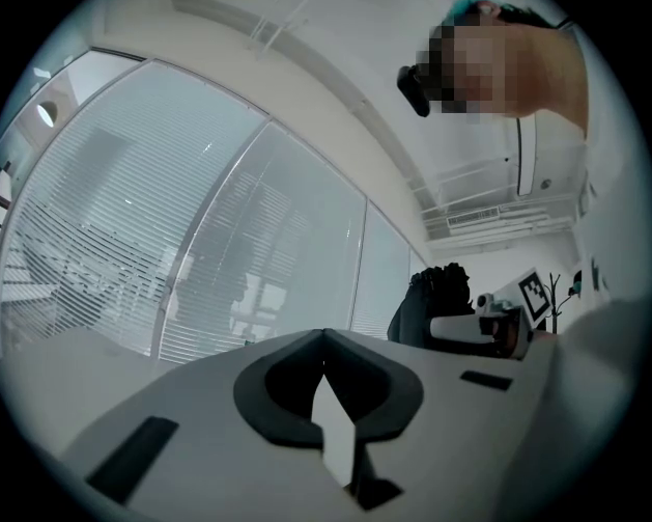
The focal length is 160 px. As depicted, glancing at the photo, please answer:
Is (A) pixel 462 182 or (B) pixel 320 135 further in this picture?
(A) pixel 462 182

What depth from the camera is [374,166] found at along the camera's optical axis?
1.671m

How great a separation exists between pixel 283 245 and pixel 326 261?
308 millimetres

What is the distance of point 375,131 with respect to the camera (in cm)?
175.2

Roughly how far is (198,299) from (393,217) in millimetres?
1967

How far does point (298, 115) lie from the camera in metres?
0.980

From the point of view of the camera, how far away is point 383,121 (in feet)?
5.251

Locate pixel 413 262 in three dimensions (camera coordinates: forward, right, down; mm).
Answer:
(2070, 1244, 16)

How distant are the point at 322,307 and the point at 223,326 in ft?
1.871

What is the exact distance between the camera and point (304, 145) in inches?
39.49

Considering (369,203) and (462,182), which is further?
(462,182)

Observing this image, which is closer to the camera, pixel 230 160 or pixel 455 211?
pixel 230 160

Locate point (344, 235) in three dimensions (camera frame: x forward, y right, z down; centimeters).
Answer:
(116.6, 14.1, -19.7)

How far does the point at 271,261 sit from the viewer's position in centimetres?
77.8

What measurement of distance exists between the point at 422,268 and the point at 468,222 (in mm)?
1162

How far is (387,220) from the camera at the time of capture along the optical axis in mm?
1665

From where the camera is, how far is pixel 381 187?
1.696 metres

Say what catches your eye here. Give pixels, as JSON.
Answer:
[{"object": "umbrella", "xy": [433, 301]}]
